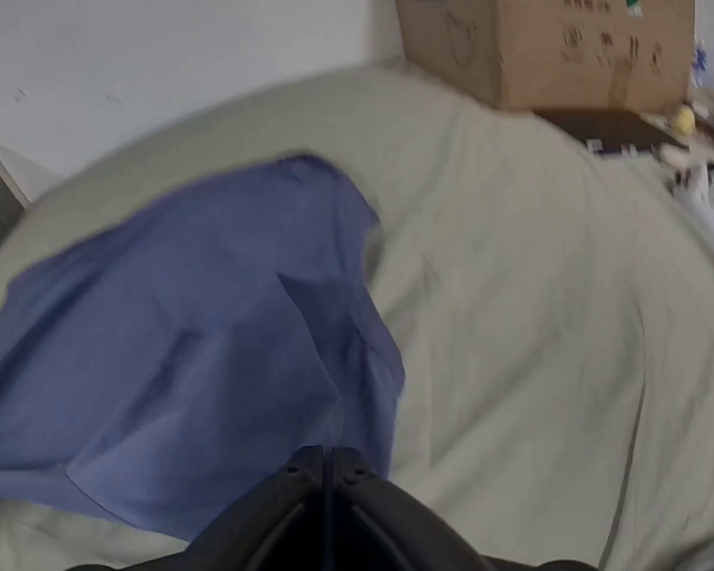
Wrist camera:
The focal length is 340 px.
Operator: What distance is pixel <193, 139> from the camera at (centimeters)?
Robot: Approximately 68.0 centimeters.
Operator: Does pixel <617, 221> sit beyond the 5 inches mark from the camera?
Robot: Yes.
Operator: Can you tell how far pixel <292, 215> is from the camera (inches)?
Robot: Around 13.5 inches.
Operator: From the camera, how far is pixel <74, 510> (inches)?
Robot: I'd estimate 6.4 inches.
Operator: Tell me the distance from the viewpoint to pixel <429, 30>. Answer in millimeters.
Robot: Maybe 650 millimeters.
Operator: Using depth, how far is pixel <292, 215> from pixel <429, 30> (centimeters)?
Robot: I get 65.5 centimeters.
